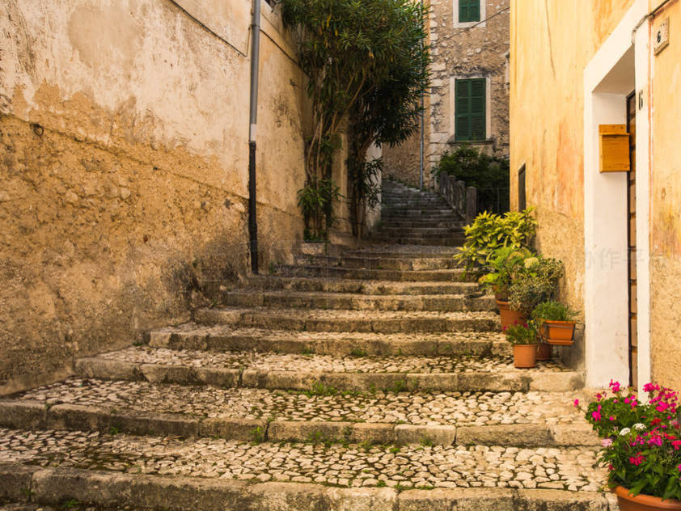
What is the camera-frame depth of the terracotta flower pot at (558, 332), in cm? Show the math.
Opposite edges: (542, 332), (574, 332)
Real size parallel to the image plane ≈ 24.0 cm
Size in pixels = 574 - 542 = 32 px
Focal length ≈ 550 px
Depth = focal length · real size / size in pixels = 550 · 24.0 / 32 = 412.5 cm
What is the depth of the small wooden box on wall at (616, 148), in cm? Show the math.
Opposite edges: (614, 124), (614, 172)
Real size parallel to the image plane ≈ 32.6 cm
Size in pixels = 172 - 124 = 48 px
Depth = focal length · real size / size in pixels = 550 · 32.6 / 48 = 373.5 cm
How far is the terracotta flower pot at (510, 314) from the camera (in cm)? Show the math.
Opposite edges: (499, 315), (525, 315)
Real size parallel to the image plane ≈ 24.6 cm
Size in pixels = 525 - 499 = 26 px
Depth = focal length · real size / size in pixels = 550 · 24.6 / 26 = 520.4 cm
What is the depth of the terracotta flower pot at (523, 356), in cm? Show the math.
Opposite edges: (524, 344), (524, 368)
Real size parallel to the image plane ≈ 20.0 cm
Size in pixels = 368 - 344 = 24 px
Depth = focal length · real size / size in pixels = 550 · 20.0 / 24 = 458.3 cm
